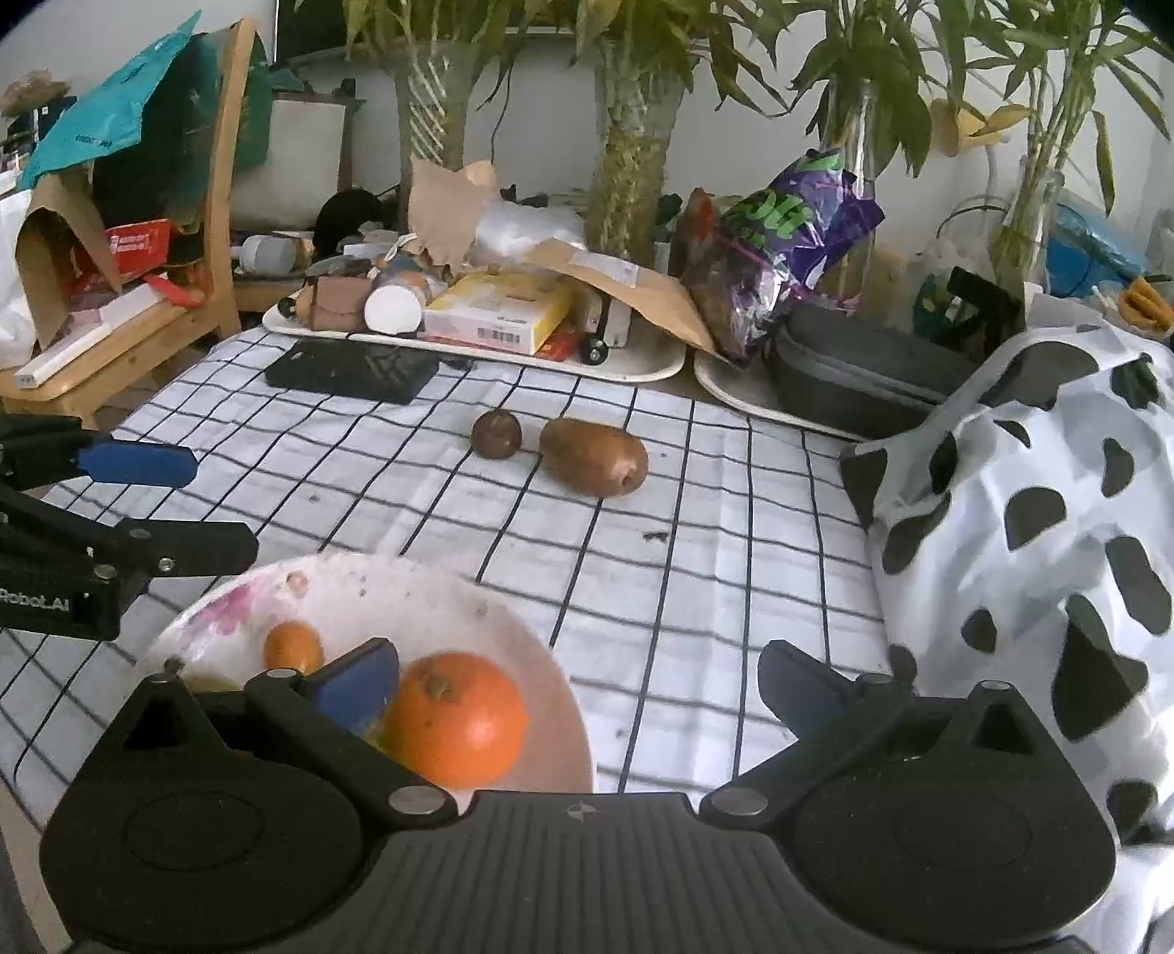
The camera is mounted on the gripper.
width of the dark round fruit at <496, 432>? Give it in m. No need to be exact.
Maybe 0.03 m.
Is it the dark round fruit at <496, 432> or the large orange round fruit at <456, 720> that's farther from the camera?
The more distant is the dark round fruit.
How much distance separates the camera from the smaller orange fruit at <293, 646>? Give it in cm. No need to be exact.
Around 20 cm.
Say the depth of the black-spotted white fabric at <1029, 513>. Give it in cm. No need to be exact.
Roughly 25 cm.
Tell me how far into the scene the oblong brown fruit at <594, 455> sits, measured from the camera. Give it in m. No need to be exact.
Its depth is about 0.32 m.
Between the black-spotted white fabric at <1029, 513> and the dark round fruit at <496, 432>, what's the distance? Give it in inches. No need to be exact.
Close to 13 in.
